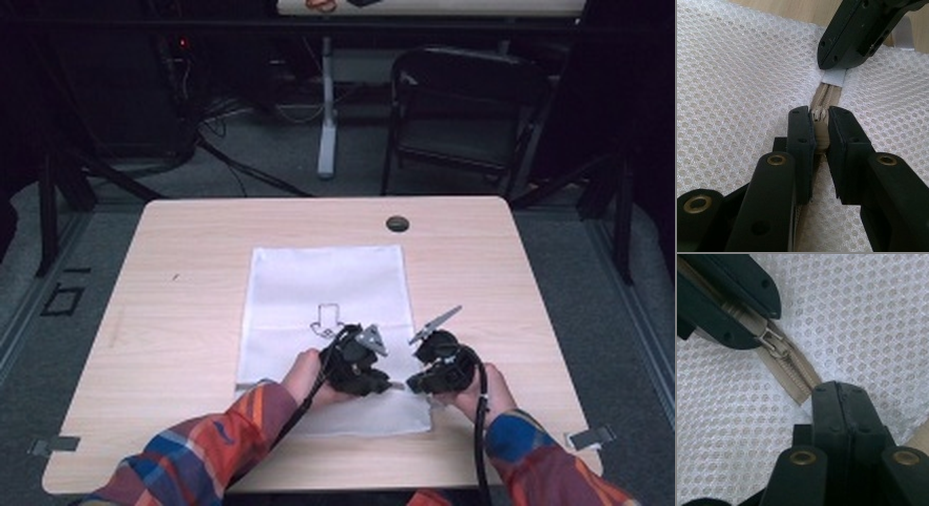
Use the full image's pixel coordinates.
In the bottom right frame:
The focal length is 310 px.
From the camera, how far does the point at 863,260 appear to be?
0.117 m

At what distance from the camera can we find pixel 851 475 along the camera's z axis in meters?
0.071

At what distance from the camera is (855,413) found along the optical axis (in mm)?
77

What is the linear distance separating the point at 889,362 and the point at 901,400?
0.013 meters

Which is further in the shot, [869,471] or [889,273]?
[889,273]

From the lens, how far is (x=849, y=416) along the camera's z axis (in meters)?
0.075

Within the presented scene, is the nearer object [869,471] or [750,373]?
[869,471]

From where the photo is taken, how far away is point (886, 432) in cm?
7.5

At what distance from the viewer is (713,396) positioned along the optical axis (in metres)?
0.106

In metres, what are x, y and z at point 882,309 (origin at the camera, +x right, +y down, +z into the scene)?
(0.027, -0.024, 0.106)

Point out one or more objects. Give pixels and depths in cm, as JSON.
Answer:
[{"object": "slider", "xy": [772, 340], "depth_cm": 11.6}, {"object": "beige zipper", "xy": [796, 372], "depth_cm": 10.4}]

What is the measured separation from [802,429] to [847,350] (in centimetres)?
3.3

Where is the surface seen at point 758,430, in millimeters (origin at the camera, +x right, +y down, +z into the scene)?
(-15, 17, 102)

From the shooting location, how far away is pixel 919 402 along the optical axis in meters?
0.095

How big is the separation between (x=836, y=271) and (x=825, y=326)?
2.2 cm

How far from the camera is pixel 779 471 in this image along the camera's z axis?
6.1 centimetres

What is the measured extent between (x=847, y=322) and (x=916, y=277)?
30 mm

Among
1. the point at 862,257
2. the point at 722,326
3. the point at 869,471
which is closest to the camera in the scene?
the point at 869,471
